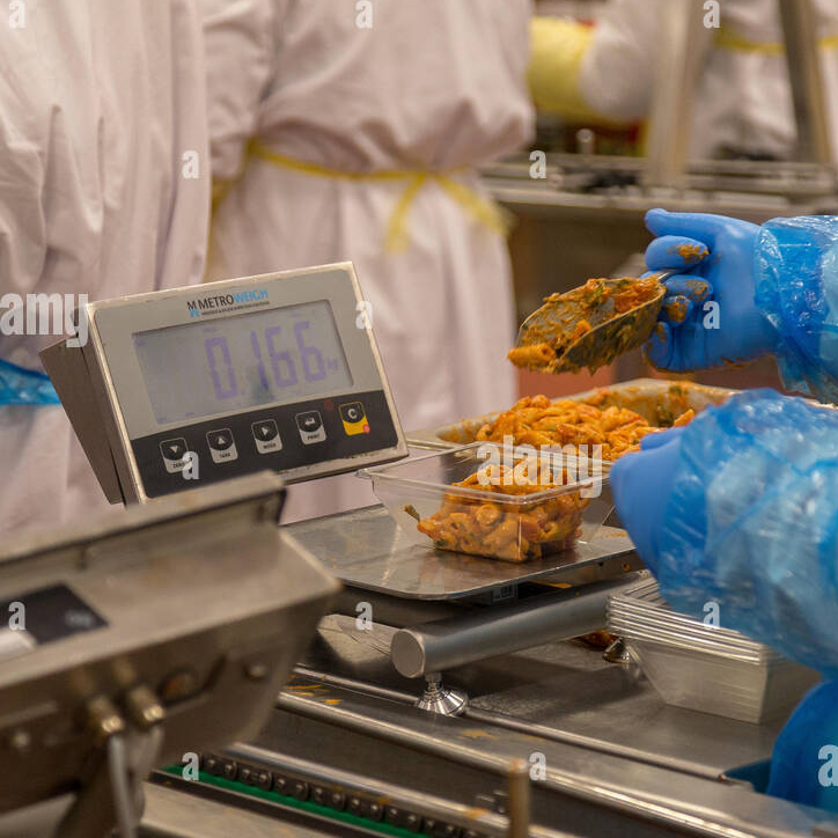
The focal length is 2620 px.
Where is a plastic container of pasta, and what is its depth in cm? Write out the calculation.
Location: (493, 502)
Edge pixels: (373, 490), (610, 512)
Span in the image = √((610 − 373)² + (512 − 490)²) = 238 px
Real span ≈ 19.1 cm
Distance = focal length × real span ÷ span in the image = 2620 × 19.1 ÷ 238 = 210.3 cm
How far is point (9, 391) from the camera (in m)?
2.812
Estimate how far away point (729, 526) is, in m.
1.773
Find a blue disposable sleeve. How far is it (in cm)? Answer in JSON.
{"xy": [805, 538], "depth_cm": 174.0}
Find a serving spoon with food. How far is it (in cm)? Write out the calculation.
Location: (589, 324)
Edge pixels: (508, 358), (663, 293)
Span in the image = √((663 − 508)² + (358 − 293)²) = 168 px
Real span ≈ 14.0 cm
Distance = focal length × real span ÷ span in the image = 2620 × 14.0 ÷ 168 = 218.3 cm
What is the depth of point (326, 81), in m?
3.412
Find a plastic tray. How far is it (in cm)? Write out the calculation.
Location: (618, 394)
Edge pixels: (408, 436), (735, 391)
Span in the image = √((735 − 408)² + (436 − 391)²) = 330 px
Real span ≈ 31.1 cm
Distance = focal length × real span ÷ span in the image = 2620 × 31.1 ÷ 330 = 246.9 cm
